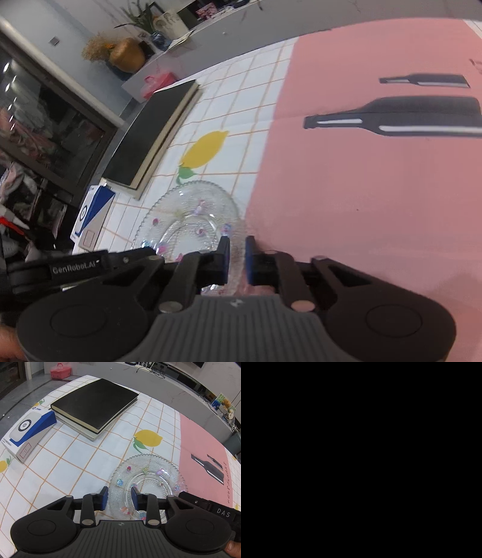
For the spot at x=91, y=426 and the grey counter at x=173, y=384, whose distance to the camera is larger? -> the grey counter at x=173, y=384
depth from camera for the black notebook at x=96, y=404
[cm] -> 22.6cm
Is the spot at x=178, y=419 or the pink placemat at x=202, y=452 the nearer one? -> the pink placemat at x=202, y=452
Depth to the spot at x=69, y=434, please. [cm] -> 20.2cm
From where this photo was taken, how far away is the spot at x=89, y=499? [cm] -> 9.1cm
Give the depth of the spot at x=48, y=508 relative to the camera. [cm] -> 6.9cm
